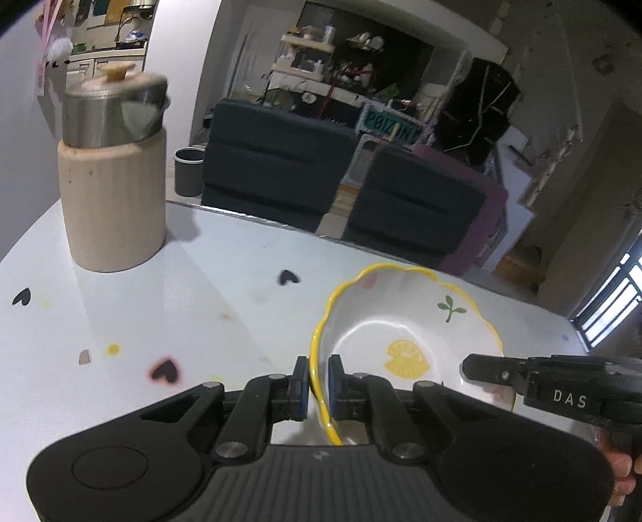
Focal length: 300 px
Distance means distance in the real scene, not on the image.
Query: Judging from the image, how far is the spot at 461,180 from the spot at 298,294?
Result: I'd say 68.5 cm.
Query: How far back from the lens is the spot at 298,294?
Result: Roughly 37.9 cm.
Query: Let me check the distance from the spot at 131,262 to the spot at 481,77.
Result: Roughly 204.7 cm in a straight line.
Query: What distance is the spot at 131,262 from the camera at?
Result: Close to 31.1 cm.
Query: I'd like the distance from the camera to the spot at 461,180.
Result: The spot at 461,180 sits about 77.3 cm away.
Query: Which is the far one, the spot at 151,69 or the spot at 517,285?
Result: That's the spot at 517,285.
